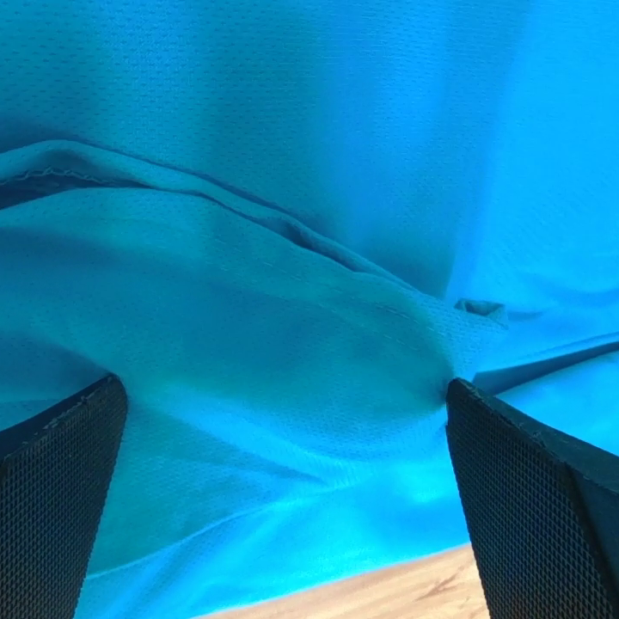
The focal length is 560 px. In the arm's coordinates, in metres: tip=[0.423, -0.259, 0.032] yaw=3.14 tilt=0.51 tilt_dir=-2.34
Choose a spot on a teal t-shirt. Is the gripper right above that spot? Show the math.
Teal t-shirt: at (246, 155)
Going straight down, the gripper lands at: (271, 364)
Gap right in the image ≈ -0.004 m
Gap up in the image ≈ 0.057 m
Image right, in the arm's axes = (cos(yaw), sin(yaw)) = (cos(3.14), sin(3.14)) = (-1.000, 0.002)
Image up, in the arm's axes = (-sin(yaw), cos(yaw)) = (-0.002, -1.000)
Move = gap right * image right + gap up * image up = -0.004 * (-1.000, 0.002) + 0.057 * (-0.002, -1.000) = (0.004, -0.057) m
New position = tip + move = (0.423, -0.259) + (0.004, -0.057) = (0.427, -0.316) m
Distance to move = sqrt(0.004^2 + (-0.057)^2) = 0.057 m
Lined up (within 0.02 m)? 0.057 >= 0.02, so no
